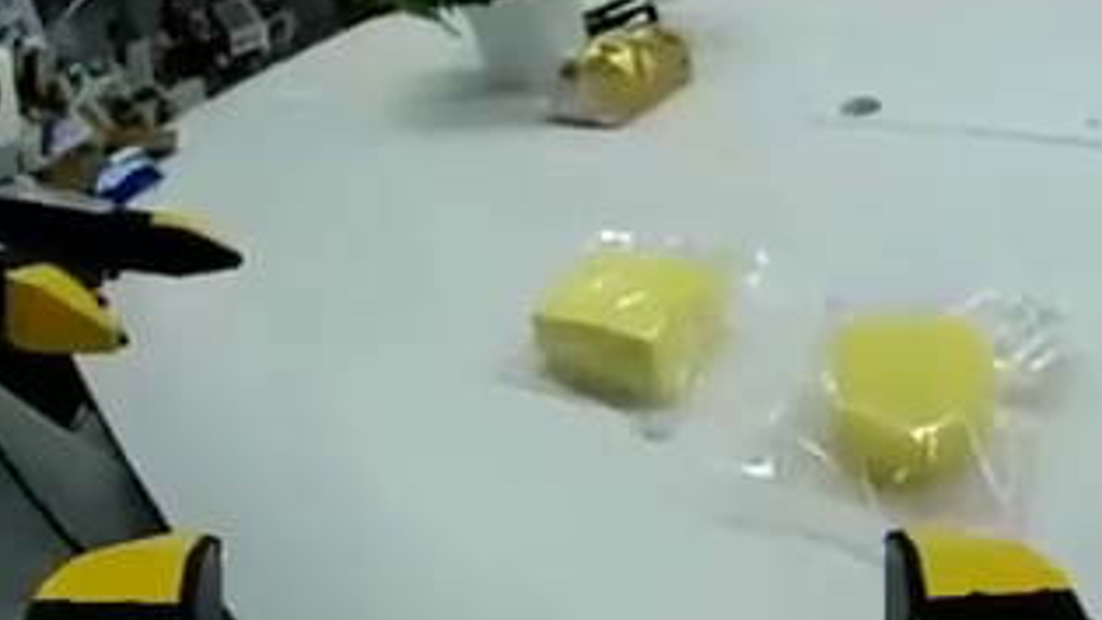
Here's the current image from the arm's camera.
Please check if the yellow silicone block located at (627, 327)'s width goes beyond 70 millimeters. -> yes
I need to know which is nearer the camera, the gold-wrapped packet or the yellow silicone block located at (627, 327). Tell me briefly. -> The yellow silicone block, it seems.
